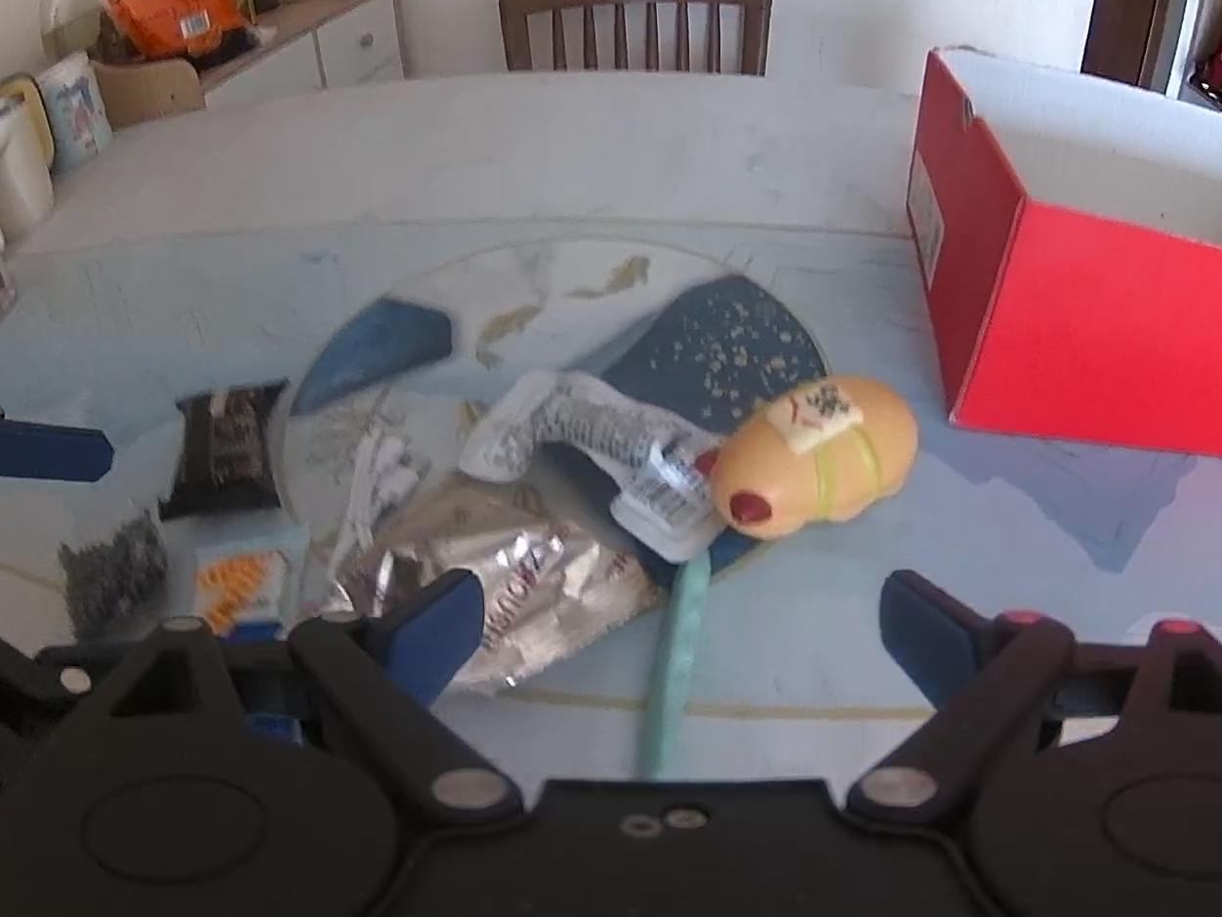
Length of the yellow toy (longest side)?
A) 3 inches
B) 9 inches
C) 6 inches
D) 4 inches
A
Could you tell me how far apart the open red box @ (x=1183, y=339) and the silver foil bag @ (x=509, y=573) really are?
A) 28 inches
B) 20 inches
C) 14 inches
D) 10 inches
D
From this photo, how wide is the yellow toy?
2 inches
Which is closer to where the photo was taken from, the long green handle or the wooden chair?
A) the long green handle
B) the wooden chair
A
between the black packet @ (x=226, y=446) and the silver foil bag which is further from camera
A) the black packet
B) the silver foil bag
A
